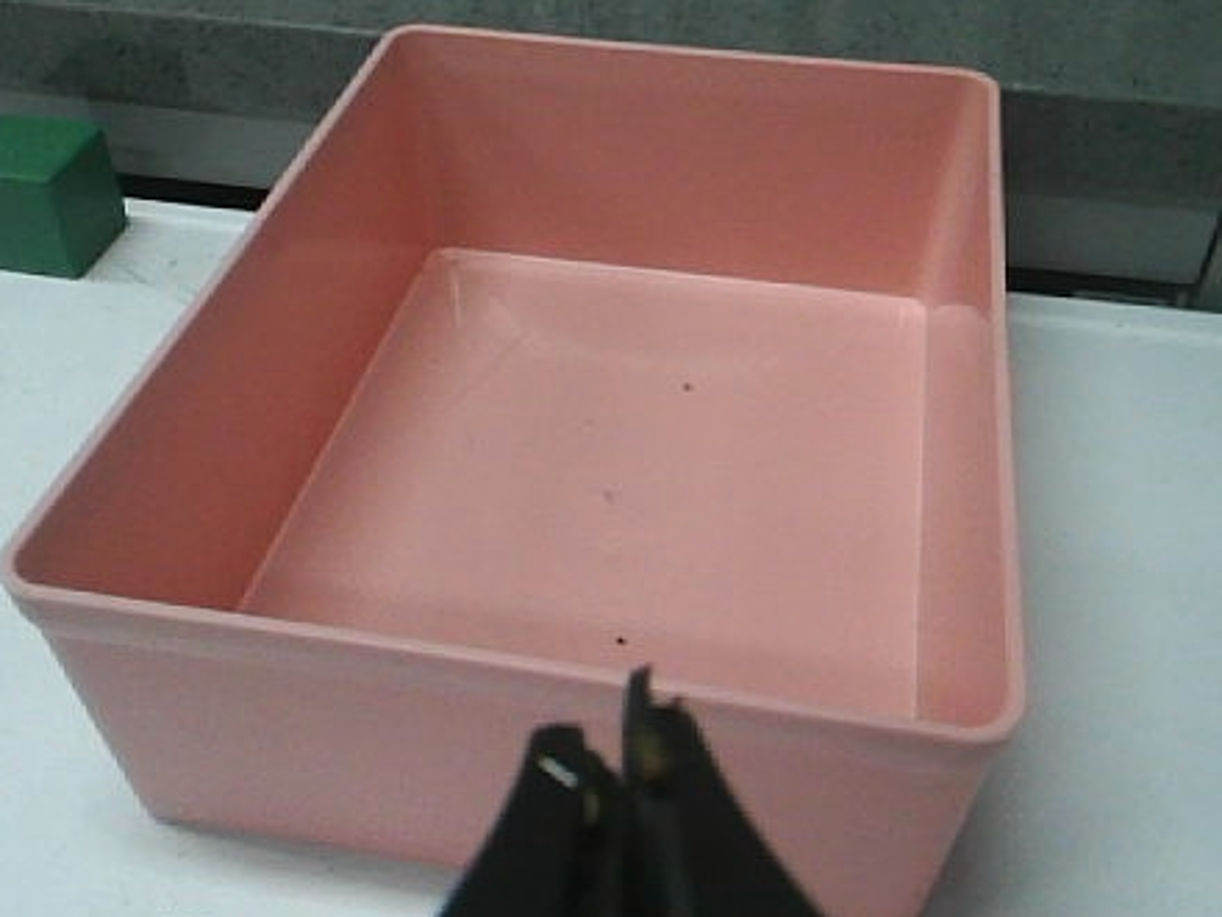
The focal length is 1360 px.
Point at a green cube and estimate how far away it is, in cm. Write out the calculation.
Location: (34, 184)
Opposite edges: (34, 118), (34, 273)
Size in pixels = 273 - 118 = 155 px
Physical size ≈ 6.7 cm
Distance from the camera = focal length × physical size / size in pixels = 1360 × 6.7 / 155 = 58.8 cm
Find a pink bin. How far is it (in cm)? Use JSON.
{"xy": [590, 370], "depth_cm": 53.9}
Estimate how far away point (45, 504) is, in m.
0.34
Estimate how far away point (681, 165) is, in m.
0.56
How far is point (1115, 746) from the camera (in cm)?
41.1
